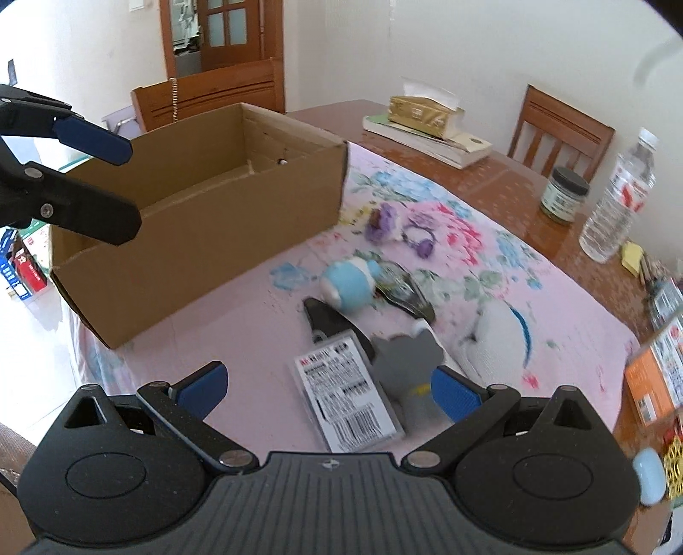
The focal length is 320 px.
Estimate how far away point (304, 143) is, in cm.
34.3
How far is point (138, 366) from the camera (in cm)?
23.5
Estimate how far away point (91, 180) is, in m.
0.299
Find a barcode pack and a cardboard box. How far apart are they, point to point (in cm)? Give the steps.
Barcode pack: pixel (354, 415), depth ≈ 20.3 cm
Cardboard box: pixel (214, 191), depth ≈ 22.4 cm
Difference across the image ≈ 19.1 cm
Depth difference = 22.4 − 20.3 = 2.1 cm
Straight-line distance = √(difference across the image² + depth difference²) = √(19.1² + 2.1²) = 19.2 cm
